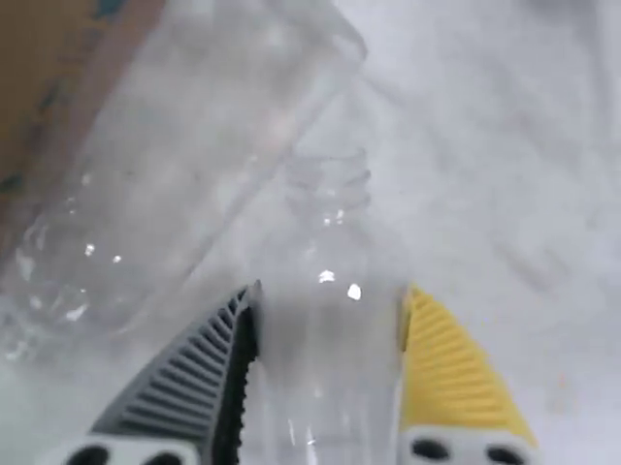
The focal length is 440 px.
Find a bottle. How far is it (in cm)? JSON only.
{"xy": [109, 242], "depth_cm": 12.0}
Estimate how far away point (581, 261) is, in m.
0.124
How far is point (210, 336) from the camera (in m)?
0.103
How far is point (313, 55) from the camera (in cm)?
9.9
